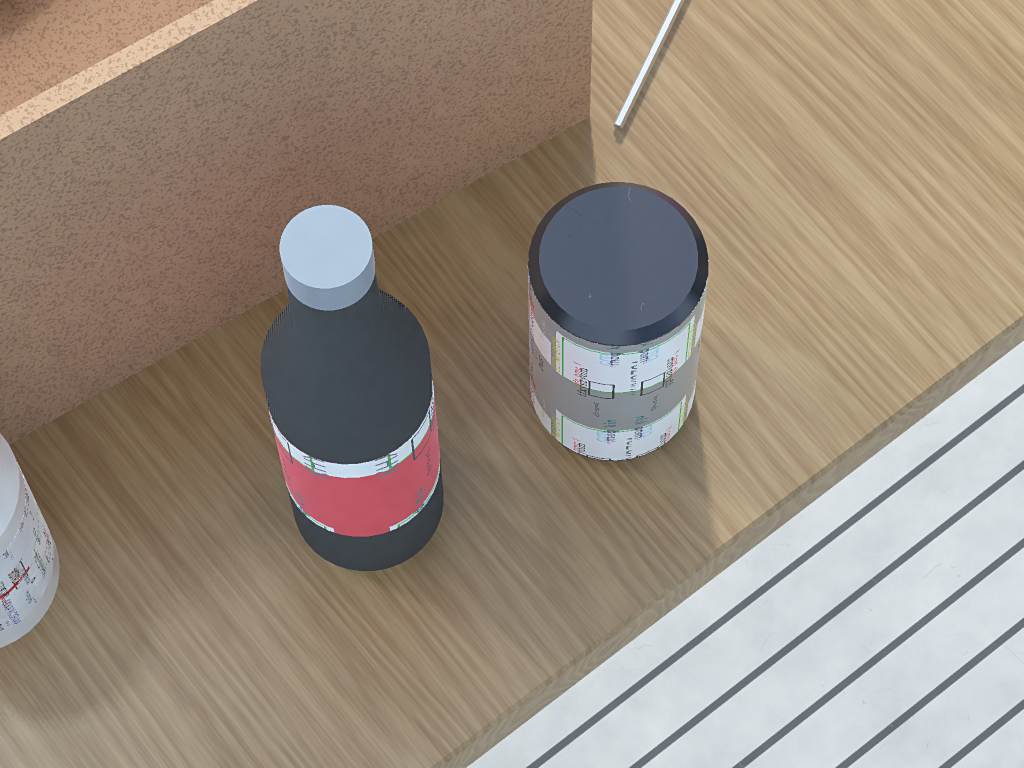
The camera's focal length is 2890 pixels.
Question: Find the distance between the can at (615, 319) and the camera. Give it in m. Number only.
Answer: 1.040

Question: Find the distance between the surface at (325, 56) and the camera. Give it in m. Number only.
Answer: 1.040

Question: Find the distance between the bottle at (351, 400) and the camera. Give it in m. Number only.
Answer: 0.992

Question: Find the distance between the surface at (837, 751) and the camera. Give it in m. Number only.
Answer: 1.910

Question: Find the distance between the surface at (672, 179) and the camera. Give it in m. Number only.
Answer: 1.199

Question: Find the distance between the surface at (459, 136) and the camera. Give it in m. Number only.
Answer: 1.156

